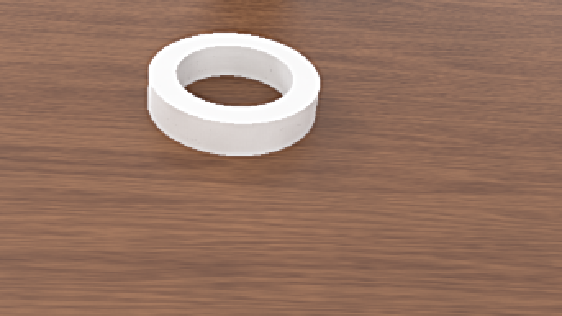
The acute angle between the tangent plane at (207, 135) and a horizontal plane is 90 degrees.
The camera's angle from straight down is 53 degrees.
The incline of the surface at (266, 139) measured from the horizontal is 90 degrees.
